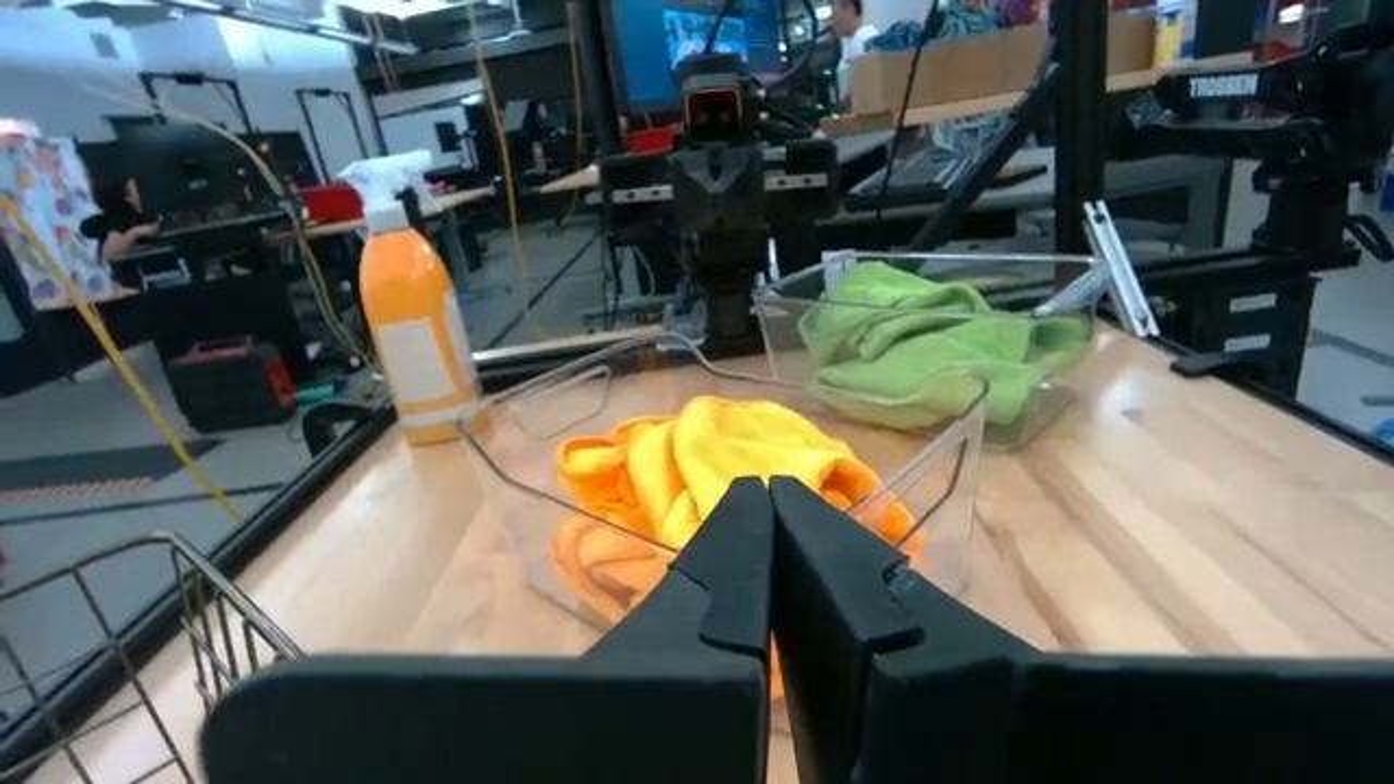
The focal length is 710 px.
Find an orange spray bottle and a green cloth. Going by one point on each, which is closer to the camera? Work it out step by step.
Orange spray bottle: pixel (404, 279), depth ≈ 61.6 cm
Green cloth: pixel (907, 336), depth ≈ 53.8 cm
Depths: 53.8 < 61.6
Closer: green cloth
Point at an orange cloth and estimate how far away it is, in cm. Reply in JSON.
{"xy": [645, 475], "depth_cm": 35.1}
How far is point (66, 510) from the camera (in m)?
3.084
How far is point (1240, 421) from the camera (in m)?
0.470
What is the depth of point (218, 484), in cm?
313.4
